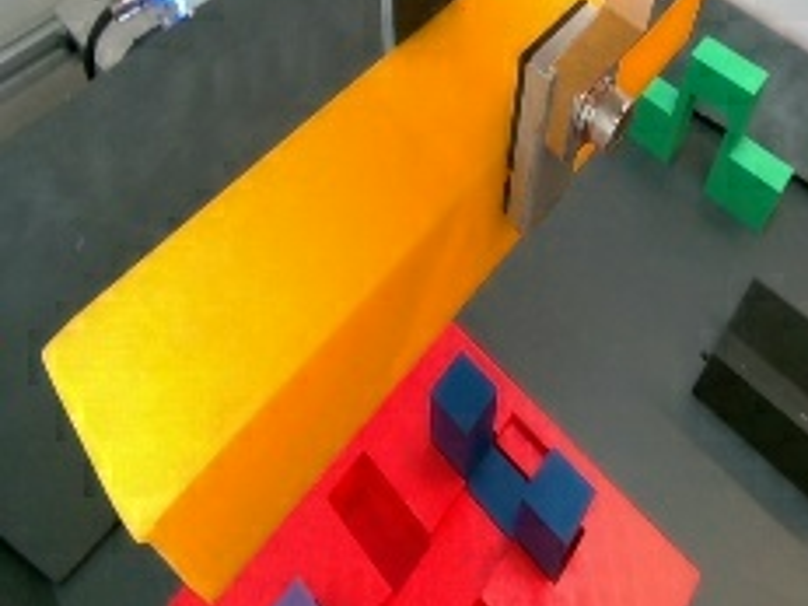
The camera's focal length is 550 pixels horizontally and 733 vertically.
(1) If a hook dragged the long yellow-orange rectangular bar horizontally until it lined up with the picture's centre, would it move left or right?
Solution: right
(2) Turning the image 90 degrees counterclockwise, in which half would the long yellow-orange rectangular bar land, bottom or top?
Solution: bottom
